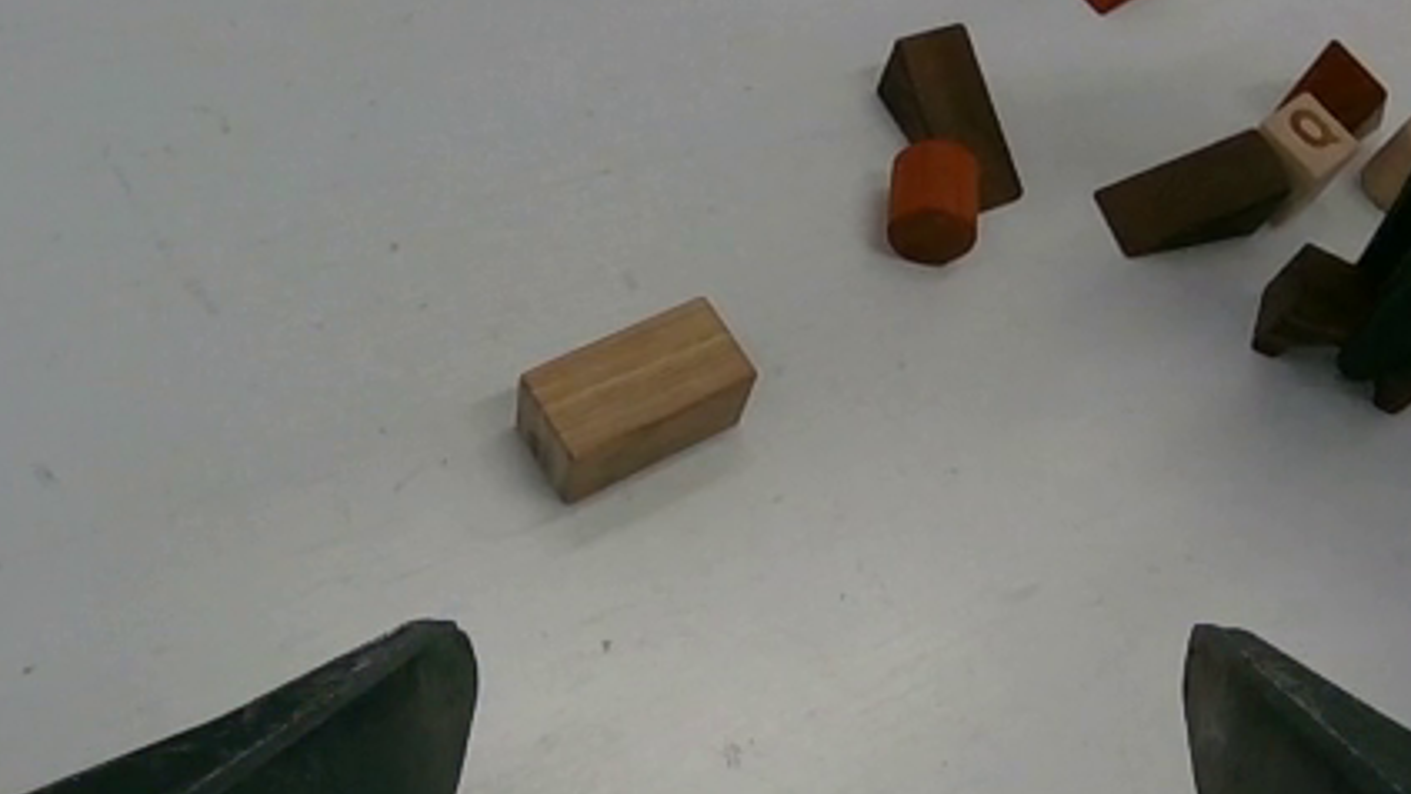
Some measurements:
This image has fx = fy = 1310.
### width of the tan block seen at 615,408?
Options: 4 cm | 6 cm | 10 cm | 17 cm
4 cm

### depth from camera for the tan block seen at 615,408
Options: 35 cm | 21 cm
35 cm

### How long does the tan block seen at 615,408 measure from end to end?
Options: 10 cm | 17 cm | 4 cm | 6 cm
6 cm

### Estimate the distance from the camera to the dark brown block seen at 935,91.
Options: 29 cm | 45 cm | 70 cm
45 cm

